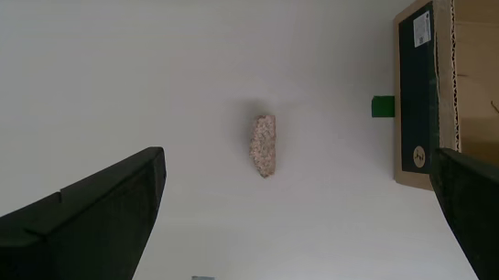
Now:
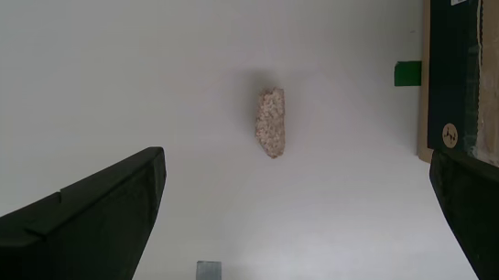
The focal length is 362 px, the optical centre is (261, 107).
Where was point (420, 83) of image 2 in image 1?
[394, 115]
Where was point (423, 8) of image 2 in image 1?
[394, 52]
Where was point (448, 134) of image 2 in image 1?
[417, 156]
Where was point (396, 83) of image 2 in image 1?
[374, 115]
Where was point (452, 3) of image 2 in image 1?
[415, 45]
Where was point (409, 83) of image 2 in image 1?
[385, 115]
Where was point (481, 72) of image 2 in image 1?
[439, 99]
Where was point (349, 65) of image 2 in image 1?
[332, 98]
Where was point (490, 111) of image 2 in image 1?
[447, 130]
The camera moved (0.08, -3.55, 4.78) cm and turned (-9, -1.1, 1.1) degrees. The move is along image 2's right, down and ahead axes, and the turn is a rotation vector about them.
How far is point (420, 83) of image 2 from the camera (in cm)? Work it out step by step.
In image 1: (394, 115)
Lens distortion: small
With the camera's turn undone = (394, 115) rotated by (9, 1.1, -1.1) degrees = (403, 55)
Disparity in y = 55 - 83 = -28 px
Pixels from centre = 55 - 107 = -52 px
Depth = (focal length * move down - pixels from centre * move ahead) / disparity = (362 * (-3.55) - (-52) * 4.78) / (-28) = (-1285.1 - (-248.56)) / (-28) = -1036.54 / (-28) = 37.0 cm
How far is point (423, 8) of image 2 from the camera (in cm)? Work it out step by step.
In image 1: (394, 52)
Lens distortion: small
With the camera's turn undone = (394, 52) rotated by (9, 1.1, -1.1) degrees = (406, -12)
Disparity in y = -12 - 8 = -20 px
Pixels from centre = -12 - 107 = -119 px
Depth = (focal length * move down - pixels from centre * move ahead) / disparity = (362 * (-3.55) - (-119) * 4.78) / (-20) = (-1285.1 - (-568.82)) / (-20) = -716.28 / (-20) = 35.8 cm
